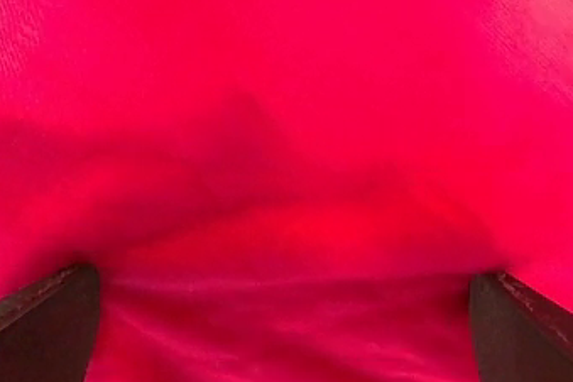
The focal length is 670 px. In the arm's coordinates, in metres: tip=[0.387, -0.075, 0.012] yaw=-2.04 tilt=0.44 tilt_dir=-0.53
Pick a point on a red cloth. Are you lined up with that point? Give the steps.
Red cloth: pixel (300, 63)
Where the gripper would land: (279, 280)
Error right in the picture: about 0.005 m
Error up in the picture: about 0.051 m
Picture right, in the arm's axes = (cos(yaw), sin(yaw)) = (cos(-2.04), sin(-2.04)) = (-0.452, -0.892)
Picture up, in the arm's axes = (-sin(yaw), cos(yaw)) = (0.892, -0.452)
Move = error right * picture right + error up * picture up = 0.005 * (-0.452, -0.892) + 0.051 * (0.892, -0.452) = (0.043, -0.028) m
Goal = tip + move = (0.387, -0.075) + (0.043, -0.028) = (0.430, -0.103) m
Distance to move = sqrt(0.043^2 + (-0.028)^2) = 0.051 m
Lined up (within 0.02 m)? 0.051 >= 0.02, so no
